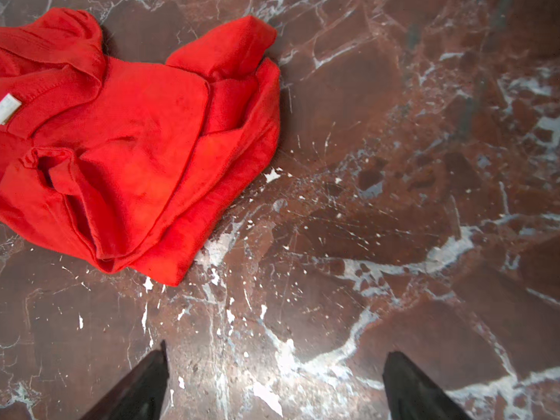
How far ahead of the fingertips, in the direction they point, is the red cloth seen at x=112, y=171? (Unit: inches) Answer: approximately 5.6 in
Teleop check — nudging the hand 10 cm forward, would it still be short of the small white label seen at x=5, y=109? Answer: yes
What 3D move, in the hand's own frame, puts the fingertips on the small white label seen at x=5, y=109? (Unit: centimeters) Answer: 23.2 cm to the left, 6.4 cm up, 18.1 cm forward
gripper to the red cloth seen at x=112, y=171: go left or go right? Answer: left
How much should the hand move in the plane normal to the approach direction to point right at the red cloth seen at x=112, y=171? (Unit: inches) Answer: 5.1 in to the left, 0.9 in up
